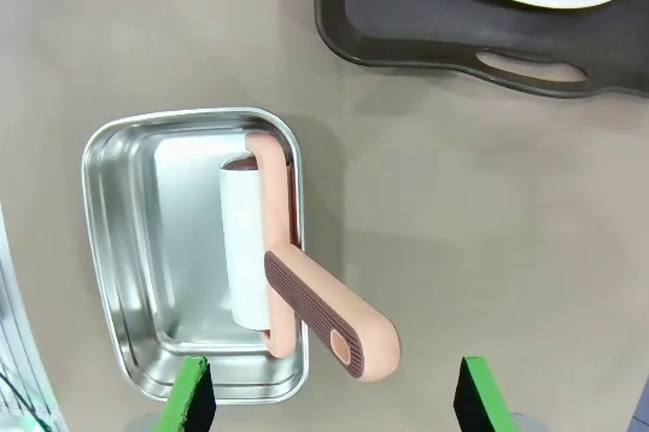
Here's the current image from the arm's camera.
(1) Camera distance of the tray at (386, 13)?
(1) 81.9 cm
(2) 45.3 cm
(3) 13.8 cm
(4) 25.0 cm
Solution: (4) 25.0 cm
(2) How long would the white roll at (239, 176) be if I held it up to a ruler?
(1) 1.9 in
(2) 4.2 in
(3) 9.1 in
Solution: (2) 4.2 in
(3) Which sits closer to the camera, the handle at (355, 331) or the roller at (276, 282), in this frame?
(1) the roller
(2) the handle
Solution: (2) the handle
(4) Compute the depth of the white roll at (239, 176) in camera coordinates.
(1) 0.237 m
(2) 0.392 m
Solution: (1) 0.237 m
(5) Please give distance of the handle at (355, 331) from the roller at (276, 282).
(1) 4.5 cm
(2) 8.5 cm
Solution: (2) 8.5 cm
